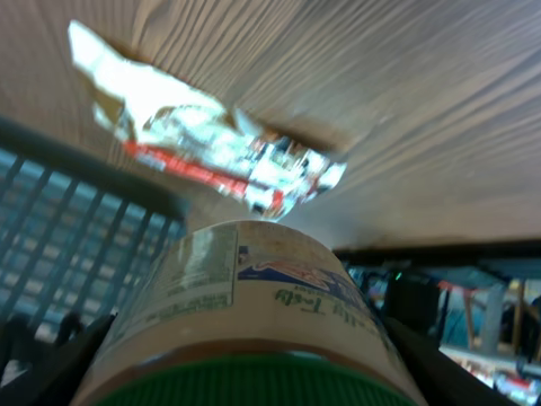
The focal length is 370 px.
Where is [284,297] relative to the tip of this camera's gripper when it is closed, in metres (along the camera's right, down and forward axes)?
(0.007, -0.016, -0.025)

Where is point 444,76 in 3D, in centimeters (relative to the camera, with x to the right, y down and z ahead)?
(9.0, -6.6, 19.2)

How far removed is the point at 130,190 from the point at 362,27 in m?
0.436

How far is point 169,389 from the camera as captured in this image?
5.5cm

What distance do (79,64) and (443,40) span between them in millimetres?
265

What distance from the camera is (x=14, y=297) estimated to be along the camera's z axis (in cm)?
42.9

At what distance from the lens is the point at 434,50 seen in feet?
0.588

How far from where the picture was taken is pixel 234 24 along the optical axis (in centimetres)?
20.1

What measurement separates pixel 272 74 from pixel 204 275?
18.4 centimetres

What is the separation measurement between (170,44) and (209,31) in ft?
0.116

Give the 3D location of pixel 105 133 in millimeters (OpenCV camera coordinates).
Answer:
(-190, -80, 411)

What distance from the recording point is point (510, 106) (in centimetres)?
19.8

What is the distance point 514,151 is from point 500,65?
76 mm

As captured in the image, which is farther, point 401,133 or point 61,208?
point 61,208

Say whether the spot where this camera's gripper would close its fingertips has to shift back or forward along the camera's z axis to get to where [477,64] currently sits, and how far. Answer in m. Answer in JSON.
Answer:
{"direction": "forward", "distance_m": 0.085}

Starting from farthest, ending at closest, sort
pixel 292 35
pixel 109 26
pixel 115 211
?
pixel 115 211 > pixel 109 26 > pixel 292 35

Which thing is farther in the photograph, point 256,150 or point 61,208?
point 61,208

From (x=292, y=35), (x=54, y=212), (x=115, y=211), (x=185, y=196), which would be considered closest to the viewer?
(x=292, y=35)

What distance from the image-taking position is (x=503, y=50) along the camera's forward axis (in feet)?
0.553

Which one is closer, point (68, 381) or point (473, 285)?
point (68, 381)

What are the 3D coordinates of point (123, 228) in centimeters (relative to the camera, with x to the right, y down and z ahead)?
(-20.9, 3.6, 51.0)

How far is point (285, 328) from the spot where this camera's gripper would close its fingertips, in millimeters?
35

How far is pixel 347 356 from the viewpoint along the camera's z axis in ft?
0.204

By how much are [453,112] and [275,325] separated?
0.651 ft

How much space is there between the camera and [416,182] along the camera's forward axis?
30.2 cm

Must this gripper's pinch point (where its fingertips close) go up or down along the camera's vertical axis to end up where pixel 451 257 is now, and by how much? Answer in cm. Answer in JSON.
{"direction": "down", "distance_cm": 2.5}

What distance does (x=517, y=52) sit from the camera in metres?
0.167
